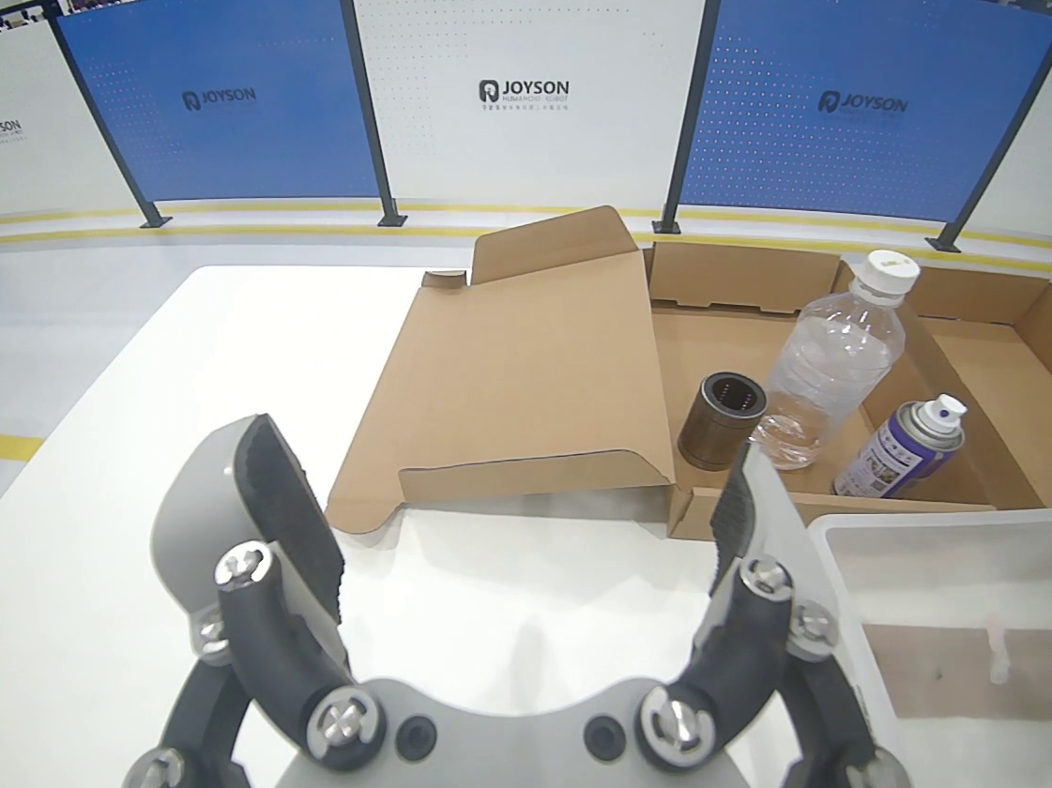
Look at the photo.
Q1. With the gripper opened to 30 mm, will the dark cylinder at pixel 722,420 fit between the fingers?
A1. no

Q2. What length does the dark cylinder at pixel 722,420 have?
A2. roughly 84 mm

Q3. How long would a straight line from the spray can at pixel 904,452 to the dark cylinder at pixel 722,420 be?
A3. roughly 118 mm

